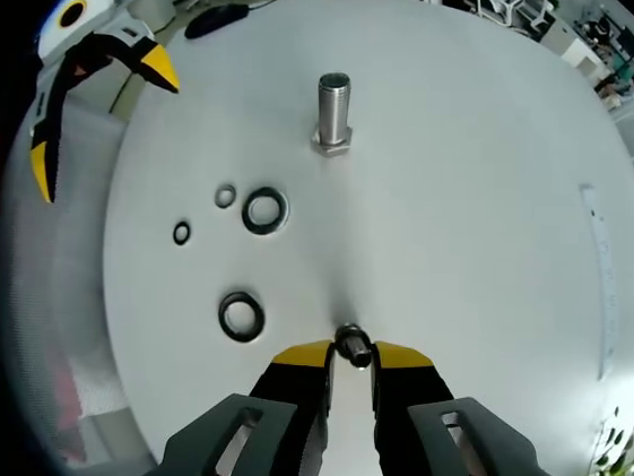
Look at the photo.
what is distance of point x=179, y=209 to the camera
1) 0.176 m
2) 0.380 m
1
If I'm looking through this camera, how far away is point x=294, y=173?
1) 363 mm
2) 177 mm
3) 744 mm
2
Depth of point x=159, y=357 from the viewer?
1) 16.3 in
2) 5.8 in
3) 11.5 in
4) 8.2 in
2
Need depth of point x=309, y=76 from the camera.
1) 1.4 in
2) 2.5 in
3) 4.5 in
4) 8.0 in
4
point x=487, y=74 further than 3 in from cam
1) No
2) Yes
2
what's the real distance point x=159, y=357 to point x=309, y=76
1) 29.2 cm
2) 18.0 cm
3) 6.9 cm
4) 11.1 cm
1
